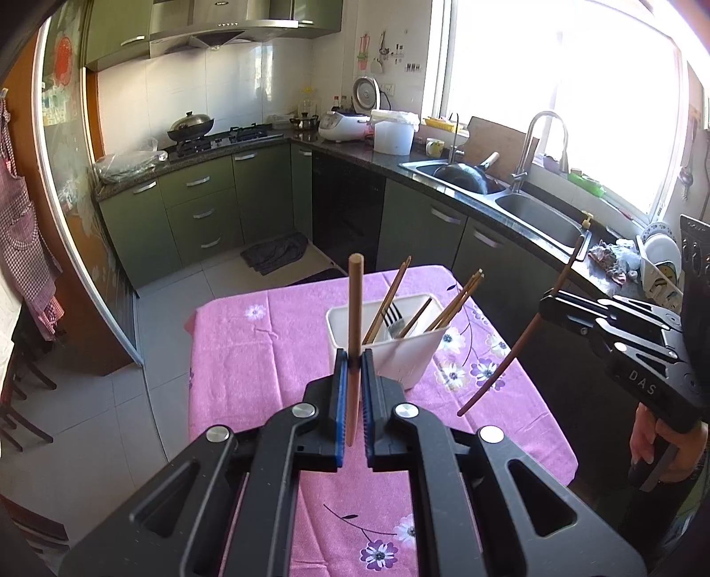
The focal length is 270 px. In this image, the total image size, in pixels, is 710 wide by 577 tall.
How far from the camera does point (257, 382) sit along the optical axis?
0.409 meters

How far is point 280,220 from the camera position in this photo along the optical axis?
191.3 cm

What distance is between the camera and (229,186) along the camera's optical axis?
59.10 inches

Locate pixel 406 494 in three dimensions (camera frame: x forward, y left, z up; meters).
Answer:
(0.289, -0.073, -0.274)

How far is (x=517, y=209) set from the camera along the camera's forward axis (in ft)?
3.261

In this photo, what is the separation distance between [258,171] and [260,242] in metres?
0.550

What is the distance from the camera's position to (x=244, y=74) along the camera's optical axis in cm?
146.9

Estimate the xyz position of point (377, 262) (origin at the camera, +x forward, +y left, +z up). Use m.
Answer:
(1.368, -0.126, 0.141)

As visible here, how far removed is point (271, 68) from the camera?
1559mm

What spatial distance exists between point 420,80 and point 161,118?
176.3 centimetres

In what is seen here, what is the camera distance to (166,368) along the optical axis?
113.5 cm

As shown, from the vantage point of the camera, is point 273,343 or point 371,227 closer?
point 273,343

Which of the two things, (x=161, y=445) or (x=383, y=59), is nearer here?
(x=161, y=445)

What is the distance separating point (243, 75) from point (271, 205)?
112.5cm

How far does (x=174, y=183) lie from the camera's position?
1.247m

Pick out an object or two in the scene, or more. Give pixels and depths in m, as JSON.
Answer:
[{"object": "dark mat", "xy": [275, 253], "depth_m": 1.886}, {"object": "double sink", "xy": [532, 217], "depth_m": 0.965}, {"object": "light wooden chopstick", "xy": [355, 311], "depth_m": 0.118}, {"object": "pink flowered cloth", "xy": [248, 350], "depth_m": 0.453}, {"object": "fork", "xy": [393, 318], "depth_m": 0.337}, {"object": "white utensil holder", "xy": [399, 350], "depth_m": 0.312}]

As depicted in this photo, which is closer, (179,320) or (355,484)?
(355,484)

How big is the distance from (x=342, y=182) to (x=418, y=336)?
1.189 metres
